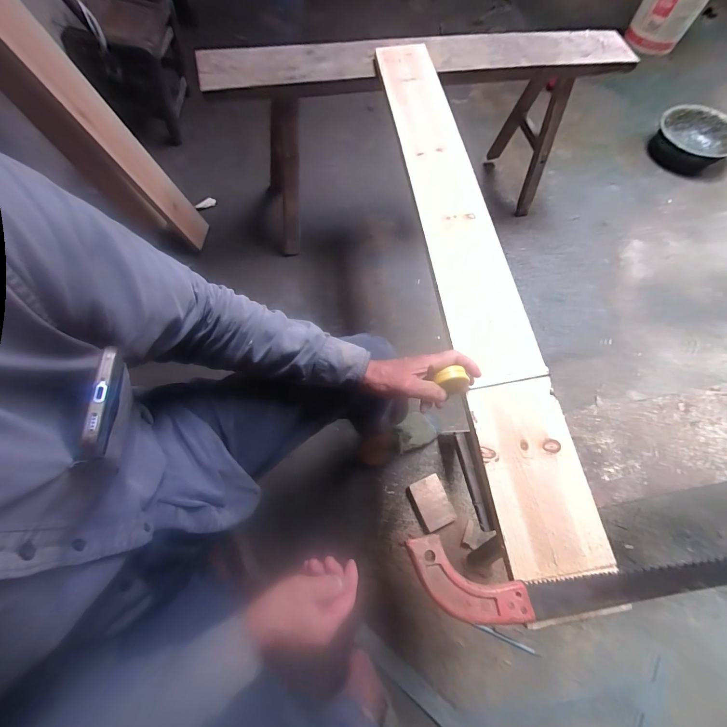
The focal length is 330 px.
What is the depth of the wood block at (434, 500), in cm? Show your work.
Edges: (418, 480), (443, 528)
Real size ≈ 14.2 cm
Size in the image = √((443 - 418)² + (528 - 480)²) = 54 px
Distance from the camera = focal length · real size / size in the image = 330 · 14.2 / 54 = 86.8 cm
